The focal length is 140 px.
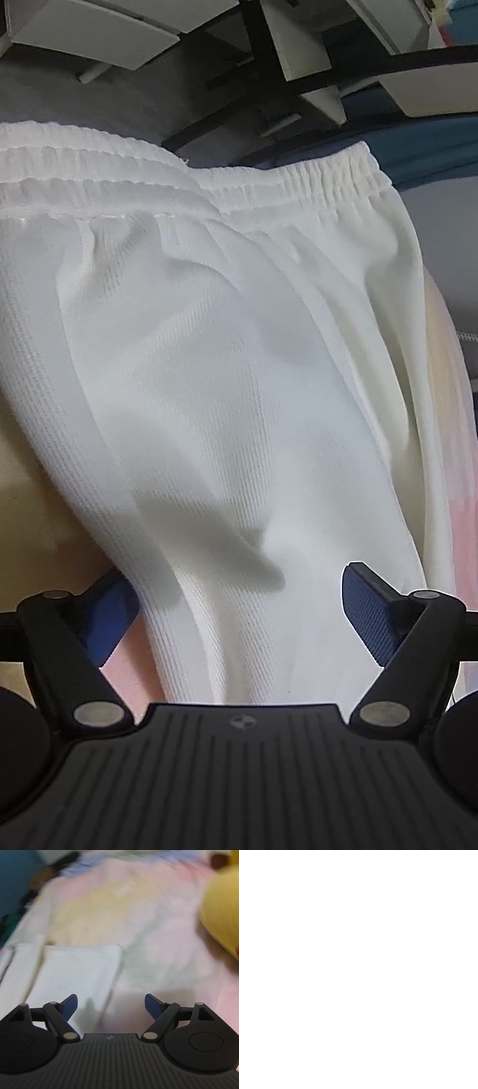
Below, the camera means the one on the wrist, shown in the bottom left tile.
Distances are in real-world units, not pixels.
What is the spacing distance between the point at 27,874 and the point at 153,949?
181.0 cm

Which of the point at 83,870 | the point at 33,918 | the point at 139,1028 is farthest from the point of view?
the point at 83,870

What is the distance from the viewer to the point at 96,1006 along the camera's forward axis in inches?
7.26

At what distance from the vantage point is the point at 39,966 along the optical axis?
28.2 cm

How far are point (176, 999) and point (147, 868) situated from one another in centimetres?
38.0

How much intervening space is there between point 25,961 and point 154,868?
1.515 ft

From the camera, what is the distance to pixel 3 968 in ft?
1.172

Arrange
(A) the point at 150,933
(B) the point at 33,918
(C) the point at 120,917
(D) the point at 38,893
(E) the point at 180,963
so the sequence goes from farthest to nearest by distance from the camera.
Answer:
(D) the point at 38,893 → (B) the point at 33,918 → (C) the point at 120,917 → (A) the point at 150,933 → (E) the point at 180,963

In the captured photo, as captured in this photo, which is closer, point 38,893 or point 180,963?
point 180,963

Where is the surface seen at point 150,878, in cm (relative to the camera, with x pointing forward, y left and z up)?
(29.9, -8.5, 24.0)

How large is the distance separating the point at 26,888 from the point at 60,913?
1428 millimetres

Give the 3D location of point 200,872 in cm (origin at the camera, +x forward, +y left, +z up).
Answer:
(24.5, -21.7, 24.9)

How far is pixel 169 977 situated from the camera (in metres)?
0.175

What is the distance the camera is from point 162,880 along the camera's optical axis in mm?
277

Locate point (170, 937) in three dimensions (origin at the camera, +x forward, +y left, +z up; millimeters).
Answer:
(207, -82, 51)

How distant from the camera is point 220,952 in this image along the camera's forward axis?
161mm

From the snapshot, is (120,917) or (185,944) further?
(120,917)

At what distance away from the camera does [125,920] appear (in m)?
0.268

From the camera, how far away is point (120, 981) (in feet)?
0.640

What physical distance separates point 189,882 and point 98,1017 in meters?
0.340

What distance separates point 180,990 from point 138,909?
190 millimetres

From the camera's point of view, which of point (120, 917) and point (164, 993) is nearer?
point (164, 993)

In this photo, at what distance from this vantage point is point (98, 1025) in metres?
0.169
